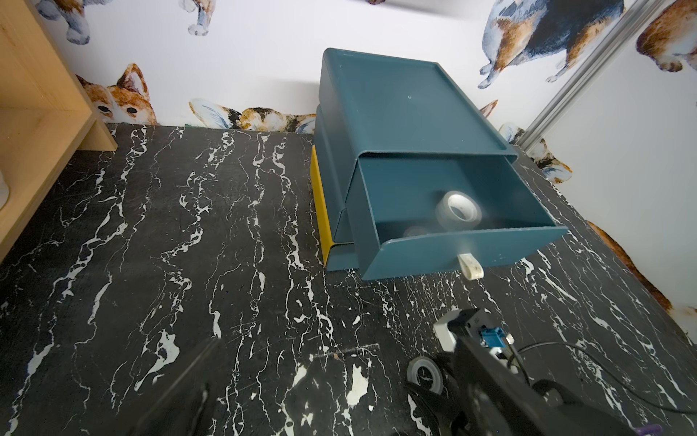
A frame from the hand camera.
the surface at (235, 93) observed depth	0.518 meters
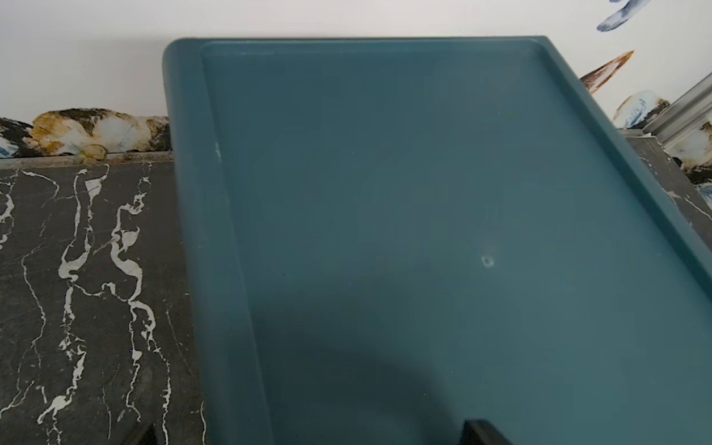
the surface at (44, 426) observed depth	0.236 meters
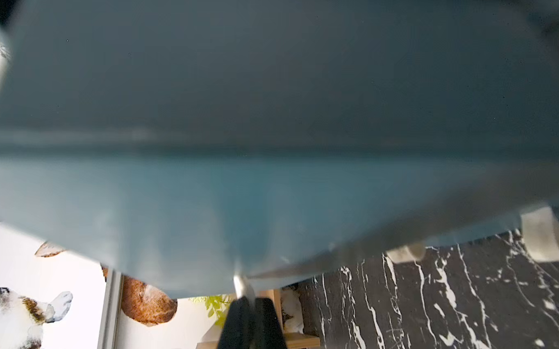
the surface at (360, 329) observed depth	0.390 meters
